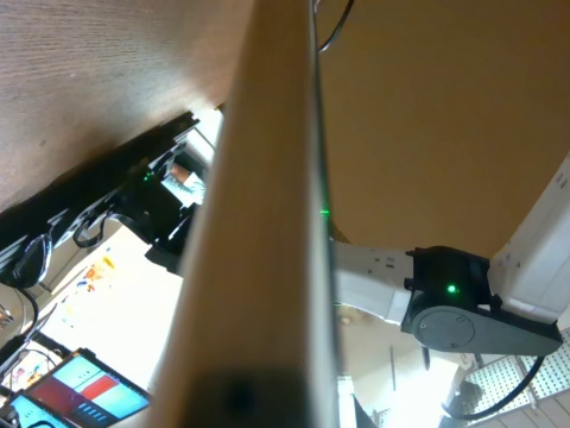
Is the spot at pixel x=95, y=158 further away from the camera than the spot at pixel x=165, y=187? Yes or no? No.
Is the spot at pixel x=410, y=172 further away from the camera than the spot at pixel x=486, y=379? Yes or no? No.
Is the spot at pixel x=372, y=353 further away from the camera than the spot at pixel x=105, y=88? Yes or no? Yes.
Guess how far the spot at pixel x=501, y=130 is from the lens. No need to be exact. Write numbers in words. Eighty centimetres.
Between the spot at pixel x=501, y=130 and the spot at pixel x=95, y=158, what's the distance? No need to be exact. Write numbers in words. Seventy-nine centimetres.
